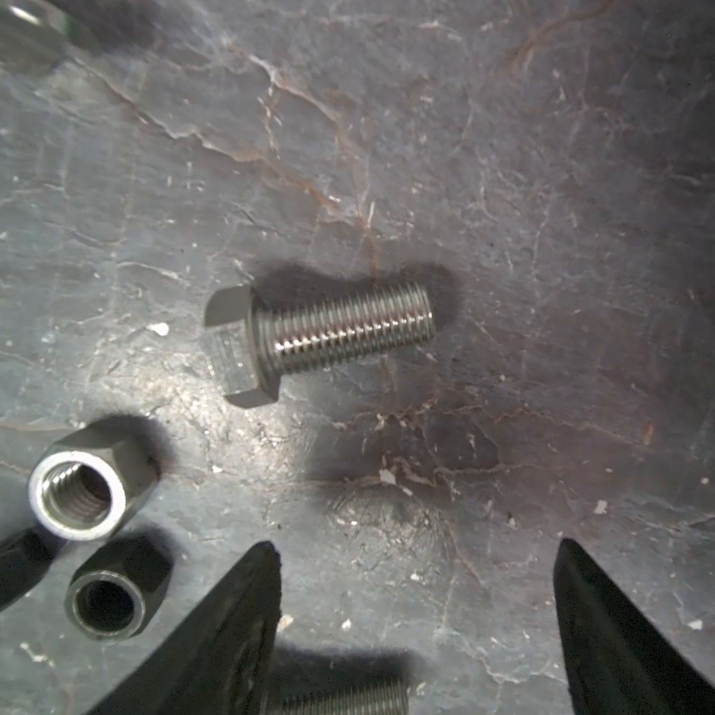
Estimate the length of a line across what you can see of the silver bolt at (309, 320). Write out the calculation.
Real size ≈ 4.7 cm
Endpoints: (209, 360), (410, 282)
Size in pixels = √((410 − 209)² + (360 − 282)²) = 216 px
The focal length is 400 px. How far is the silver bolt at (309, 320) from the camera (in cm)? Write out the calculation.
Distance = focal length × real size / size in pixels = 400 × 4.7 / 216 = 8.7 cm
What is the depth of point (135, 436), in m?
0.11
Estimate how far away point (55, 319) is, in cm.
10.3
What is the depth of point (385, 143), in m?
0.10
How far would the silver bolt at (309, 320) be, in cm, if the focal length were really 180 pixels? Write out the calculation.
Distance = focal length × real size / size in pixels = 180 × 4.7 / 216 = 3.9 cm
